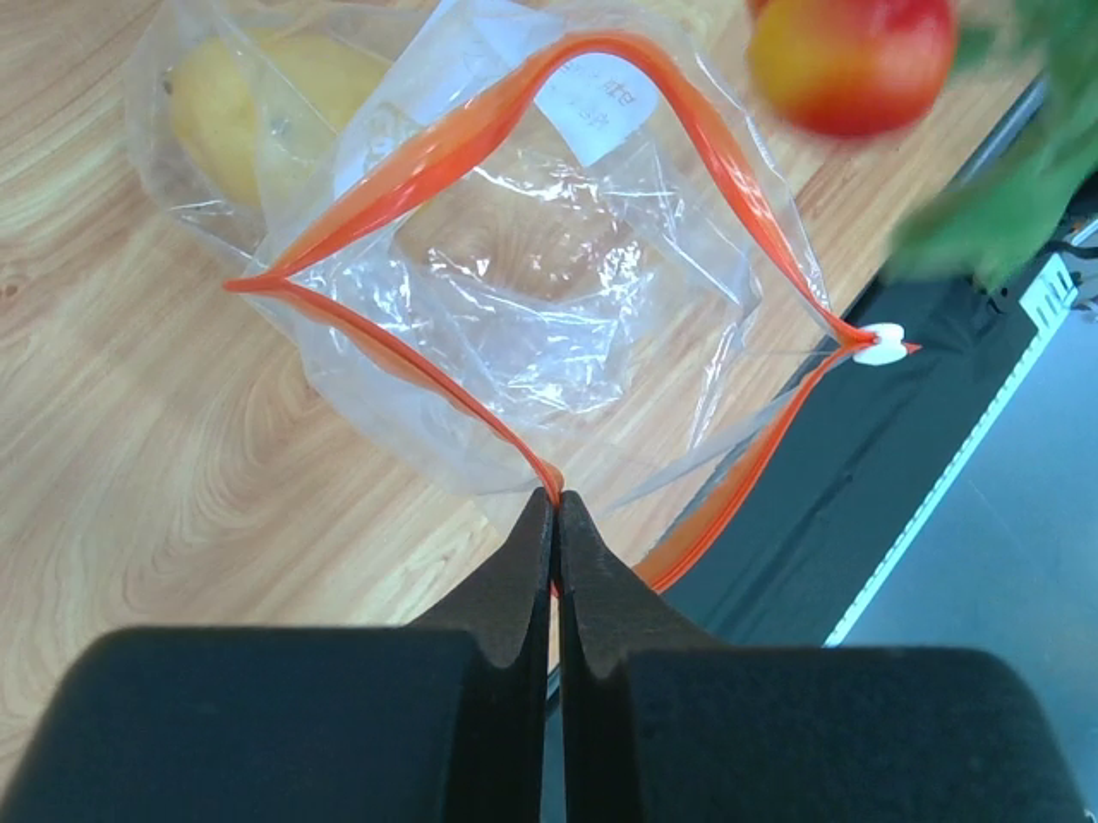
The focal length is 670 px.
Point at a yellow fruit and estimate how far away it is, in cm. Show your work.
Position in the image: (321, 78)
Edges: (203, 172), (308, 33)
Size in the image = √((308 − 203)² + (172 − 33)²) = 174 px
Physical size ≈ 6.7 cm
Depth = focal length × physical size ÷ size in the image = 670 × 6.7 ÷ 174 = 25.8 cm
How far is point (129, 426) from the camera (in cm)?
24.6
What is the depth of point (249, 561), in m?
0.267
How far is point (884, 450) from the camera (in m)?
0.389
